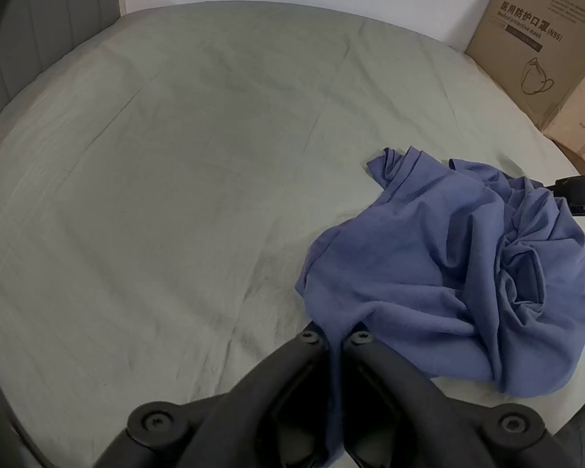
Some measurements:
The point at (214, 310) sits 170 mm from the camera.
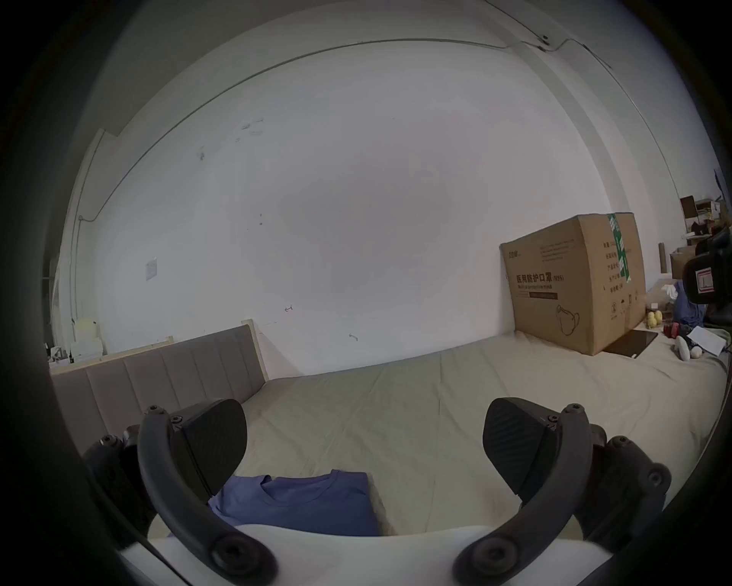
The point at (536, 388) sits 465 mm from the camera.
